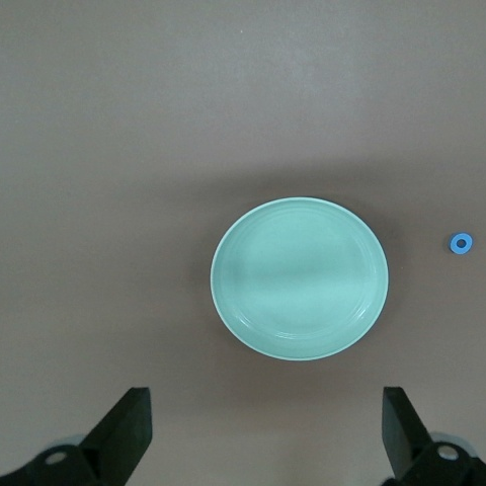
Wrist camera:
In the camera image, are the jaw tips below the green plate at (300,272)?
yes
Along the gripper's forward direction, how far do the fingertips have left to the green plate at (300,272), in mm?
approx. 293 millimeters
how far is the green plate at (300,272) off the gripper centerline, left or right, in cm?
right: 1.8 centimeters
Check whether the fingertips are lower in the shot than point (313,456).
no
